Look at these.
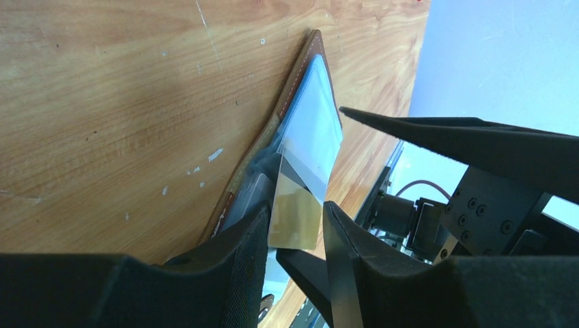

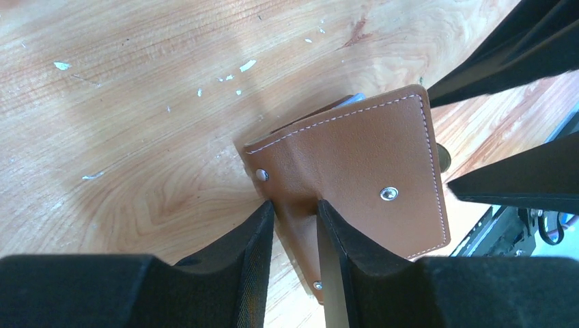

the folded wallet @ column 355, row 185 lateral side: right
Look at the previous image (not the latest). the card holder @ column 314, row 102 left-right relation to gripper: right
